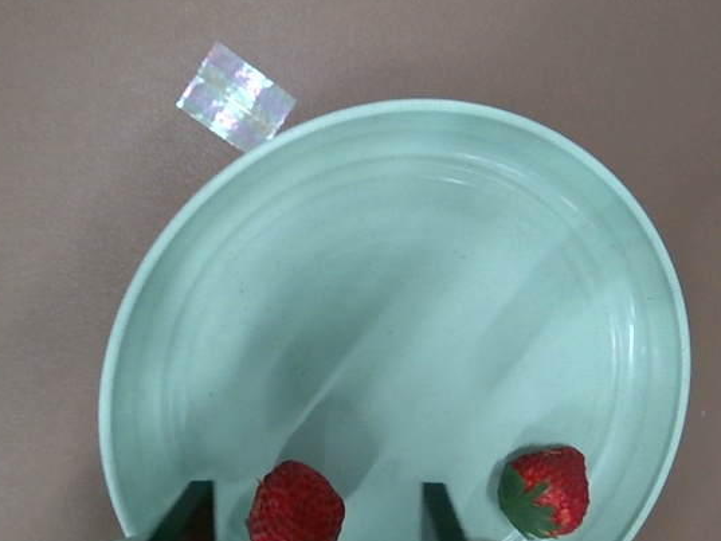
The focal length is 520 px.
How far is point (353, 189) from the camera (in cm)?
16.8
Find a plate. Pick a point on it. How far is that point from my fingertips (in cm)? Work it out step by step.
Where the fingertips would meet: at (317, 505), depth ≈ 16.4 cm
Plate: at (427, 290), depth ≈ 18.2 cm
Forward = object depth - fingertip depth = 18.2 - 16.4 = 1.8 cm
Right of the fingertips ≈ 3.7 cm
Down from the fingertips ≈ -6.9 cm
Distance = √(forward² + right² + down²) = √(1.8² + 3.7² + (-6.9)²) = 8.0 cm
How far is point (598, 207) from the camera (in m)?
0.172
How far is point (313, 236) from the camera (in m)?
0.170
